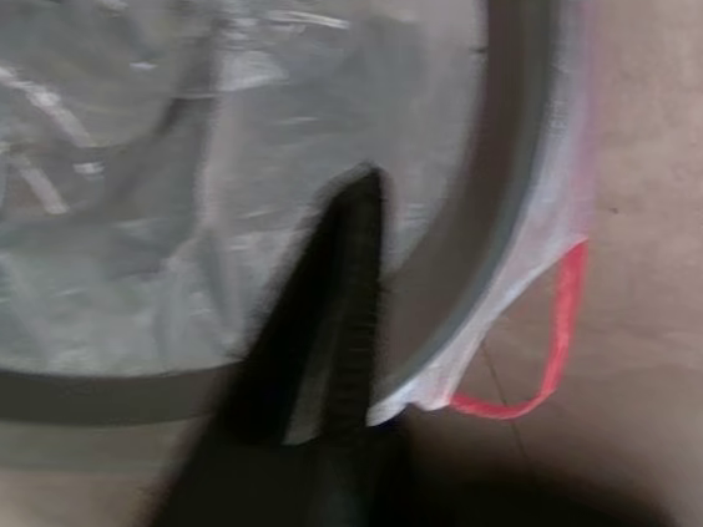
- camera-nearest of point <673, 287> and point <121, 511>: point <673, 287>
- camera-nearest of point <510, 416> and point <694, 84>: point <694, 84>
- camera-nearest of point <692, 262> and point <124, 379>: point <124, 379>
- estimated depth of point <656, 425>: 568 millimeters
